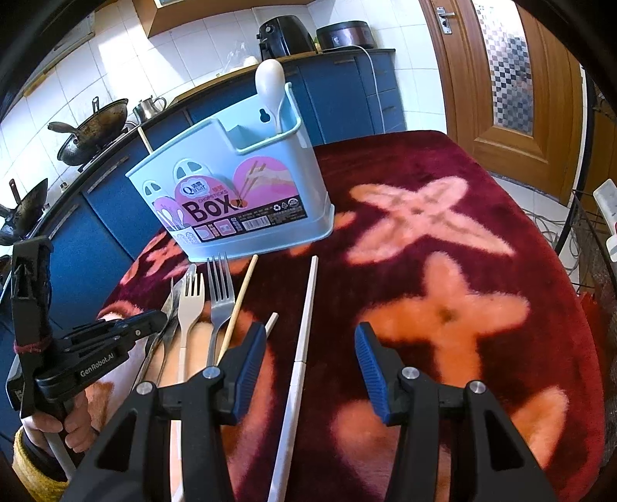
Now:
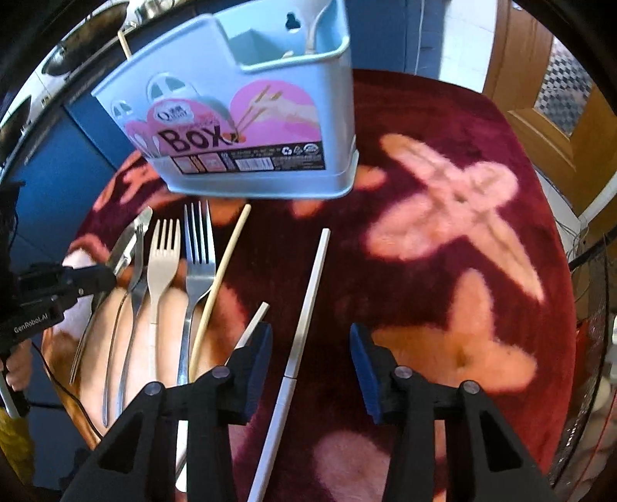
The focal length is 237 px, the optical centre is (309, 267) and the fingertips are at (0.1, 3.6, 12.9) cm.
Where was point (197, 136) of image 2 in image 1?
[212, 205]
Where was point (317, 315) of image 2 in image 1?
[316, 312]
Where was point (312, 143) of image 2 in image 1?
[293, 197]
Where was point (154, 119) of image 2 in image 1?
[180, 193]
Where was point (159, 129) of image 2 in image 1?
[184, 202]
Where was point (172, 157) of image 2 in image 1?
[193, 227]
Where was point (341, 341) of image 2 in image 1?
[338, 326]
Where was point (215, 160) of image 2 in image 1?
[227, 225]
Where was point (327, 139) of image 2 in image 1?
[302, 192]
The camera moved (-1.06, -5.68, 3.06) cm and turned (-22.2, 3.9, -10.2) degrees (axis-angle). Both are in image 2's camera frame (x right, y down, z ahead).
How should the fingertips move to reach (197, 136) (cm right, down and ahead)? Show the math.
In image 1: (212, 205)
Lens distortion: too large to triangulate
Depth by eye: about 12.4 cm
Right of the camera: about -7.3 cm
Down from the camera: about -8.5 cm
Offset = (right, down, depth) - fingertips = (-7.3, -8.5, 12.4) - (0.1, 3.6, 12.9) = (-7.4, -12.1, -0.5) cm
Between the fingers? no
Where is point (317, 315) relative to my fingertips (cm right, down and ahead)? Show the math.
In image 1: (316, 312)
Lens distortion: small
With the camera's turn undone = (316, 312) rotated by (22.2, -3.9, 10.2) degrees = (300, 219)
Disparity in y = 219 - 315 = -96 px
Pixels from centre = 219 - 267 = -48 px
Depth = (focal length * move down - pixels from centre * move ahead) / disparity = (237 * (-5.68) - (-48) * 3.06) / (-96) = (-1346.16 - (-146.88)) / (-96) = -1199.28 / (-96) = 12.5 cm
Right of the camera = (x - centre x) * depth / focal length = (317 - 309) * 12.5 / 237 = 0.4 cm
Down from the camera = (y - centre y) * depth / focal length = (315 - 267) * 12.5 / 237 = 2.5 cm
Offset = (right, down, depth) - fingertips = (0.4, 2.5, 12.5) - (0.1, 3.6, 12.9) = (0.3, -1.1, -0.4) cm
Between the fingers? maybe
